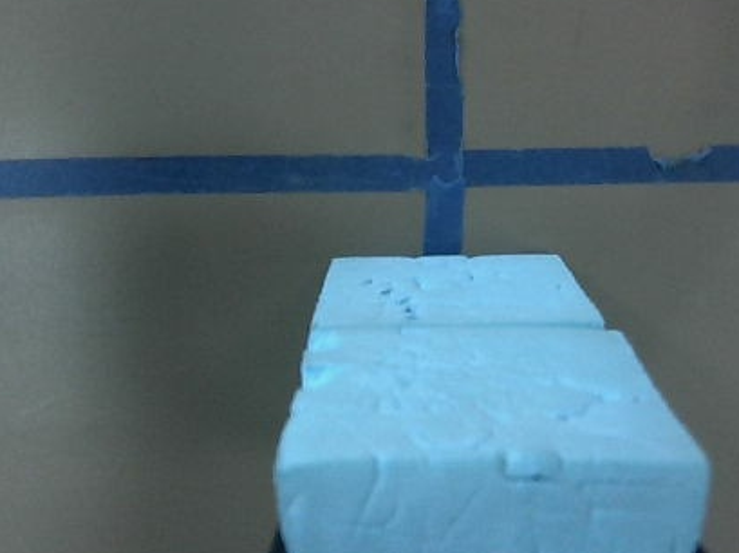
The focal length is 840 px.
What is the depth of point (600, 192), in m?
0.224
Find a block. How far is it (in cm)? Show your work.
Position in the image: (492, 481)
Endpoints: (279, 454), (701, 454)
Span in pixels = 701 - 279 = 422 px
Actual span: about 6.0 cm
Depth = focal length * actual span / span in pixels = 840 * 6.0 / 422 = 11.9 cm
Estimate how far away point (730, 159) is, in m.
0.223
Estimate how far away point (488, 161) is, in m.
0.221
